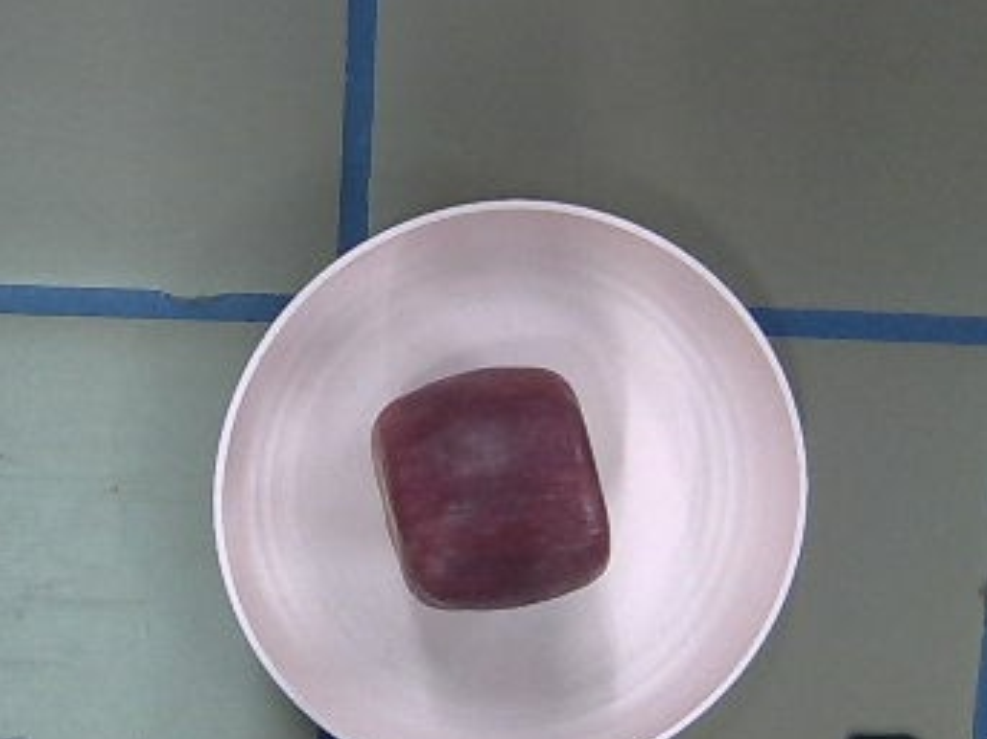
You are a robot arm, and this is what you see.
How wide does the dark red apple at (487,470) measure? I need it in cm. 6.1
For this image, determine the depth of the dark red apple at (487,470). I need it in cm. 38.2
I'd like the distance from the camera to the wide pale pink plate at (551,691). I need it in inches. 18.5
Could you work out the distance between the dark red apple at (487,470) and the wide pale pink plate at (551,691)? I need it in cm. 12.1
